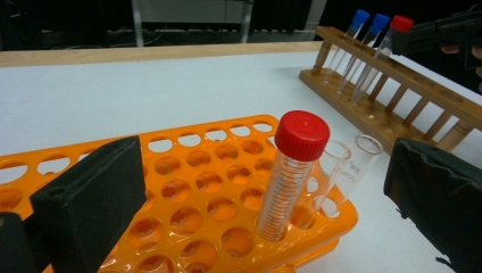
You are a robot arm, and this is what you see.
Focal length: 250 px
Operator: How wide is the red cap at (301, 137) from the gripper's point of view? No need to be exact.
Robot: 0.02 m
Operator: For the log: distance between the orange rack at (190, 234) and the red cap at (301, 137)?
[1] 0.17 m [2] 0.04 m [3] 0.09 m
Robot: [3]
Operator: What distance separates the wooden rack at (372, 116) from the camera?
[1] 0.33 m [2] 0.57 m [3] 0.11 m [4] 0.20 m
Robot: [1]
